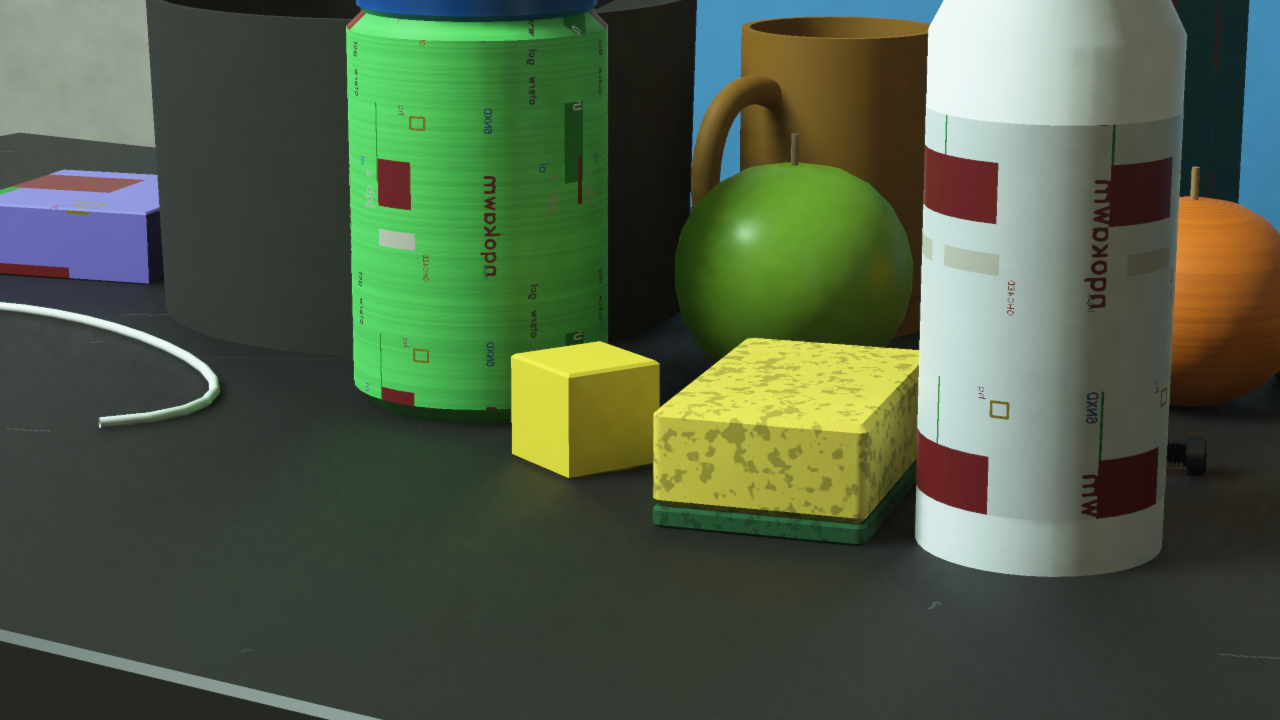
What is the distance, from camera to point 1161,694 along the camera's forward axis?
618 millimetres

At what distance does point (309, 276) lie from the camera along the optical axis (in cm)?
93.0

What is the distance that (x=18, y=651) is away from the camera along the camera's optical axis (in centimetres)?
65.4

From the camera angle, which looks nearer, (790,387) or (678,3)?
(790,387)

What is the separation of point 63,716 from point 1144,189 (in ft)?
0.964

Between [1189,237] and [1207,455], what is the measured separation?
7.1 cm

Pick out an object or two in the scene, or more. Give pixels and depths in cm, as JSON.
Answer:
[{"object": "box", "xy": [83, 227], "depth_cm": 104.9}]

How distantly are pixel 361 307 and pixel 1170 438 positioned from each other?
0.253 metres

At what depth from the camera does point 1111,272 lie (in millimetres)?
684

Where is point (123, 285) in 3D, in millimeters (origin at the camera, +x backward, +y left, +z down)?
(-1046, 197, -28)

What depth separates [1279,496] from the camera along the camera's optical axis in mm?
772

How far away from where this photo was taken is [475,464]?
80.2cm

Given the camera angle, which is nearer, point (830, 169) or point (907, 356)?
point (907, 356)

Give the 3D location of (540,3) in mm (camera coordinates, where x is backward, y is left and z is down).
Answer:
(-820, 30, -107)

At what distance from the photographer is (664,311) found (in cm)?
98.6

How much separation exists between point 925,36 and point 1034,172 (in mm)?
279

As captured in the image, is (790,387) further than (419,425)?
No

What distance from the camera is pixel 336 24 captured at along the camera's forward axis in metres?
0.905
